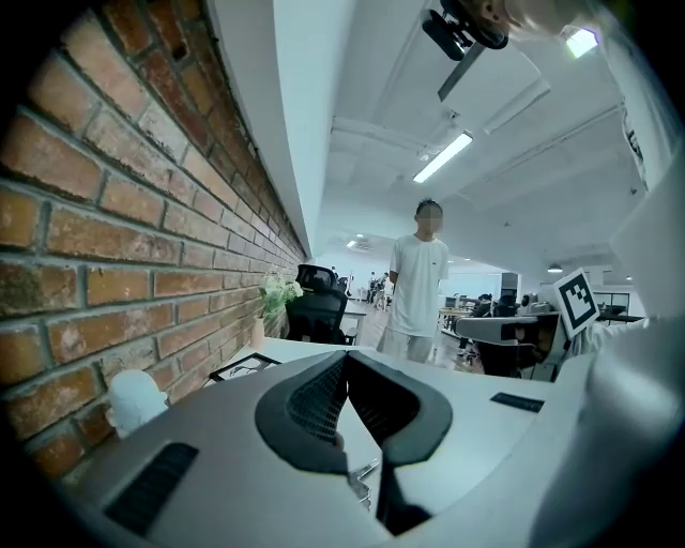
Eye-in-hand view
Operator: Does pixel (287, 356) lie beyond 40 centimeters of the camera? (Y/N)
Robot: Y.
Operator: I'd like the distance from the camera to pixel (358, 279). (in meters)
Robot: The depth is 4.189 meters.
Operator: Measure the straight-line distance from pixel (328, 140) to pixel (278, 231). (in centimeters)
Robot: Around 138.3 centimeters, point to point.
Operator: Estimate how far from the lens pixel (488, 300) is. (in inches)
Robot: About 85.5 inches.
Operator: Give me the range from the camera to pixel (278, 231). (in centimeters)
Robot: That's 93.7 centimeters.
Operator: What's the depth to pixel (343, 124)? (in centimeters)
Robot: Around 146.6 centimeters.
